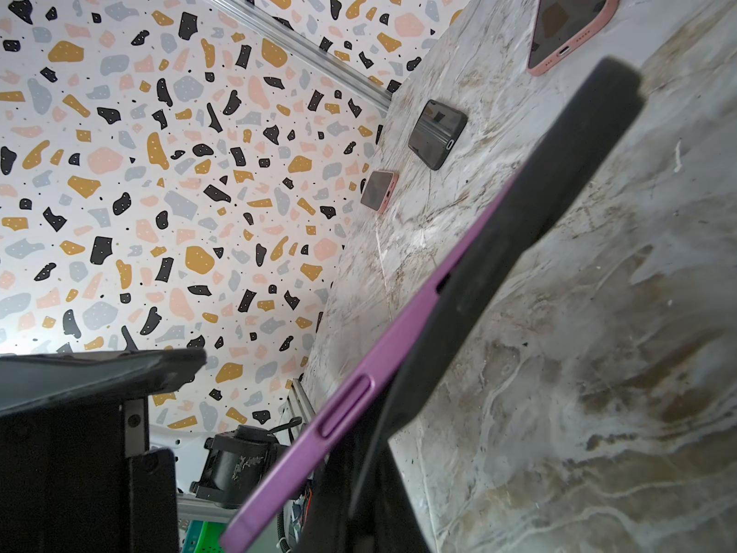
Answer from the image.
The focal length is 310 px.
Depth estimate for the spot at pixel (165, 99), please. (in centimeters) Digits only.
68.1
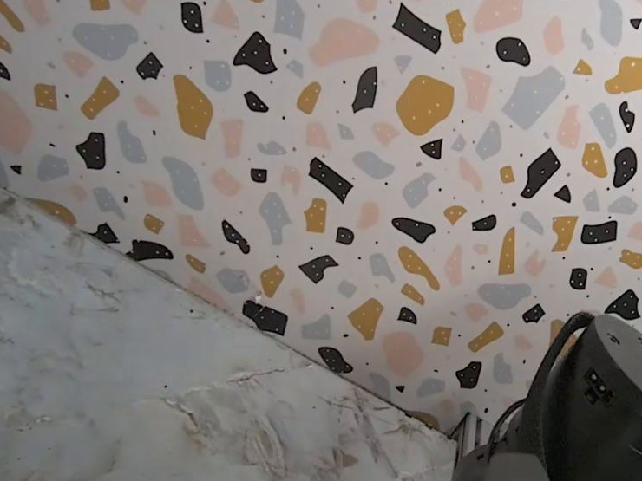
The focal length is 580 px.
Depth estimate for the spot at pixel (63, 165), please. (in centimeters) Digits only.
79.0
